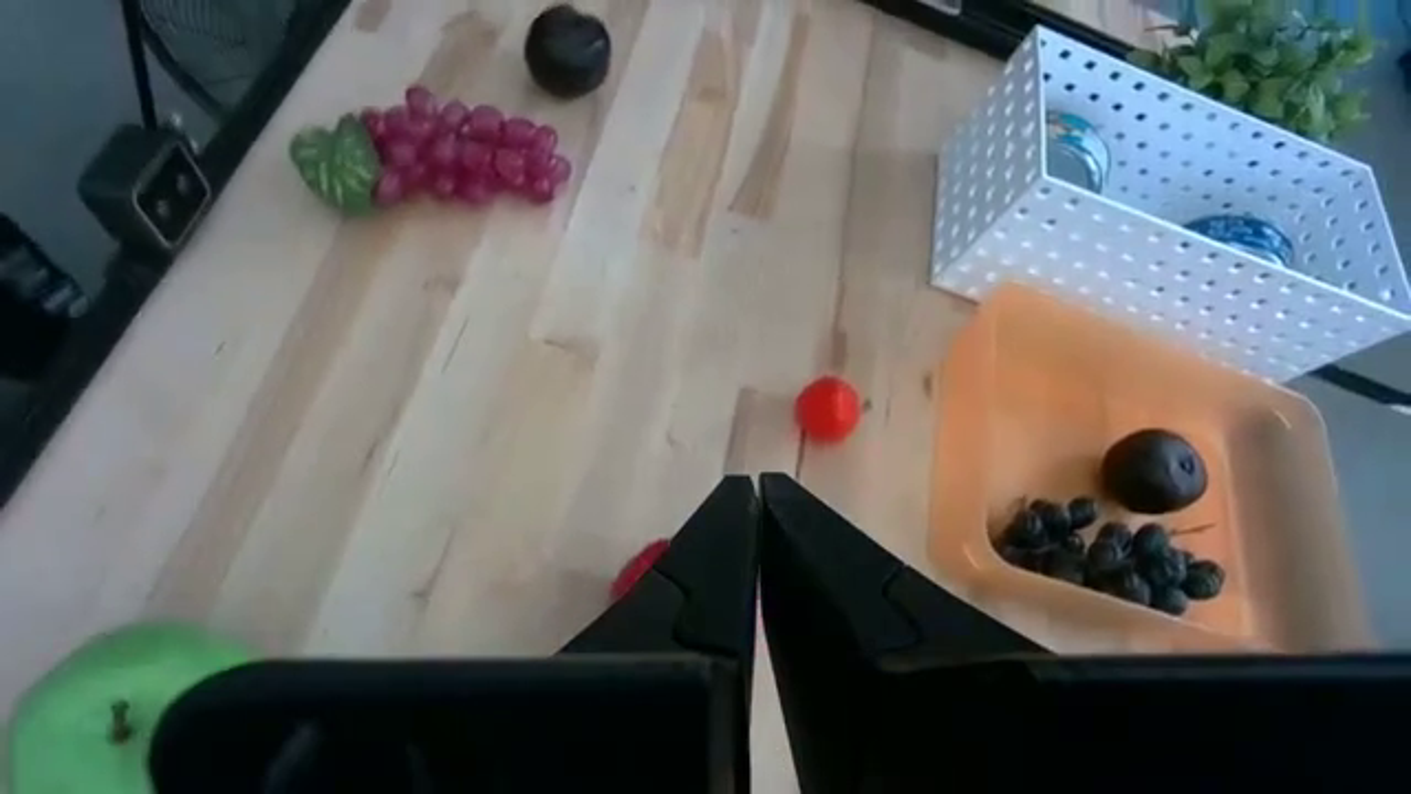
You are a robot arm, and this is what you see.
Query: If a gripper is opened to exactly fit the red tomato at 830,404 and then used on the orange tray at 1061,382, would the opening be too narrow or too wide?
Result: too narrow
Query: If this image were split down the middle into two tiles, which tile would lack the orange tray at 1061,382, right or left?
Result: left
